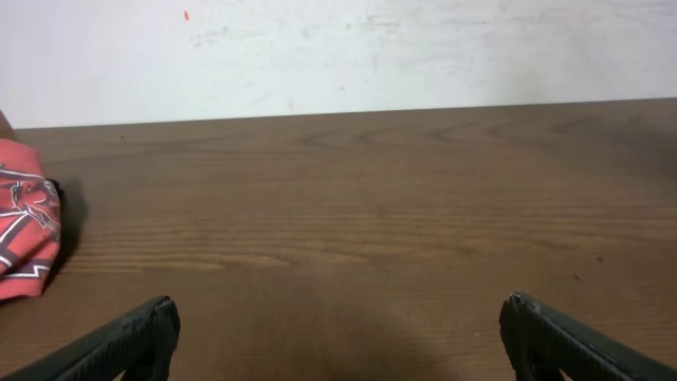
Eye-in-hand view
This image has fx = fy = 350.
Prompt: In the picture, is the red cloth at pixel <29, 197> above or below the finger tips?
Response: above

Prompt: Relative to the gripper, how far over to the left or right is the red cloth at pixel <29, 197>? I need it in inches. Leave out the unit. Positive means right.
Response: -11.7

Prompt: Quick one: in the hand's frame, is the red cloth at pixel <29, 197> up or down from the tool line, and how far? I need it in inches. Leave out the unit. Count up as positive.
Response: -3.0

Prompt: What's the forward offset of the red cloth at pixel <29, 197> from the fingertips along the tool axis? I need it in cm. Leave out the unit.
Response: 21.8

